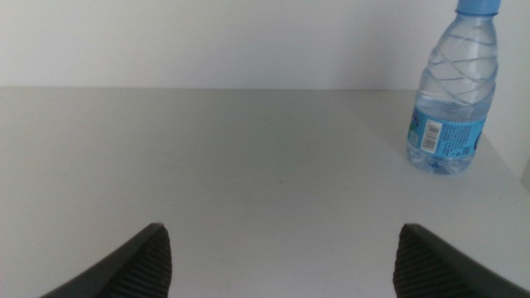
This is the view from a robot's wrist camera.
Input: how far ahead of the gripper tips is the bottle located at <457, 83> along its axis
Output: About 226 mm.
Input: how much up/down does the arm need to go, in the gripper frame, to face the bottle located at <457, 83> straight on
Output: Up: 15 mm.
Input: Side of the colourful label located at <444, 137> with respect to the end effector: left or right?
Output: Right.
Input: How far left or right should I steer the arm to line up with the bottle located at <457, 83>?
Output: Right: 159 mm.
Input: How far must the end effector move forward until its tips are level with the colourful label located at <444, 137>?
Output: About 230 mm.
